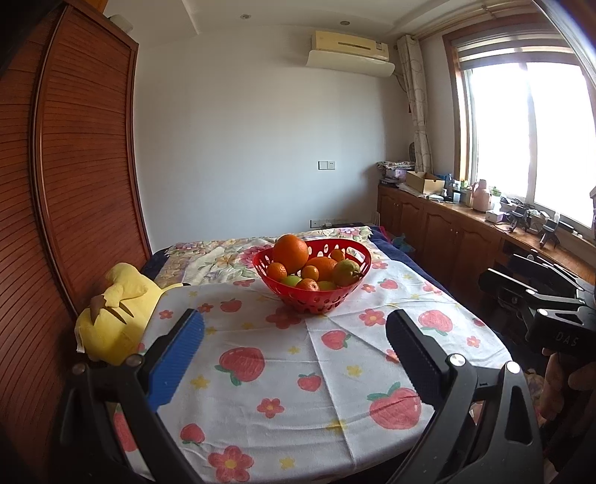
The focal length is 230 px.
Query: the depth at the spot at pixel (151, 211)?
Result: 199.3 centimetres
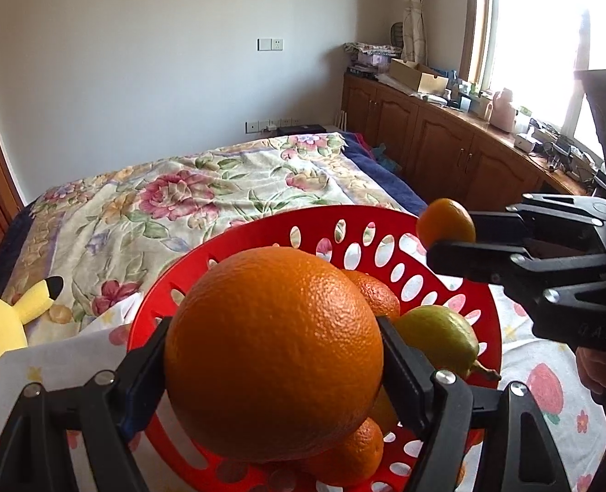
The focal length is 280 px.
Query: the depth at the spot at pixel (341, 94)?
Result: 194.2 centimetres
